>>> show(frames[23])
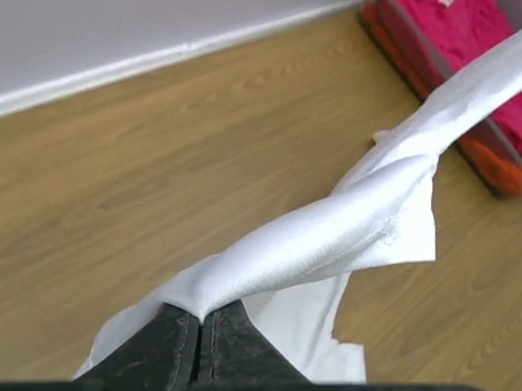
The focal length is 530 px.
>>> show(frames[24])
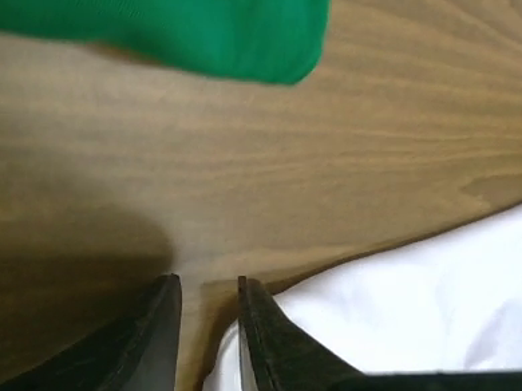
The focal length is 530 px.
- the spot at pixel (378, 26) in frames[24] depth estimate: 7.7 in
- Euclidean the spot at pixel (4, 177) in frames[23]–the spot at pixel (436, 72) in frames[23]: 23.0 in
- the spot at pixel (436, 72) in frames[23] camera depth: 30.1 in
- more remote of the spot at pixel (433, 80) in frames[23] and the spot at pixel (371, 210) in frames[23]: the spot at pixel (433, 80) in frames[23]
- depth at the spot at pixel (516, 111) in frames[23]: 30.6 in
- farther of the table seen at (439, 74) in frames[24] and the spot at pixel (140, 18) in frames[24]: the table seen at (439, 74) in frames[24]
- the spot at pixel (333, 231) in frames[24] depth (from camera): 8.2 in
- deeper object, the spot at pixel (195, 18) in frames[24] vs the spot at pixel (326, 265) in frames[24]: the spot at pixel (326, 265) in frames[24]
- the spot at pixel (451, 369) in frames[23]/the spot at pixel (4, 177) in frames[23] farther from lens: the spot at pixel (451, 369) in frames[23]
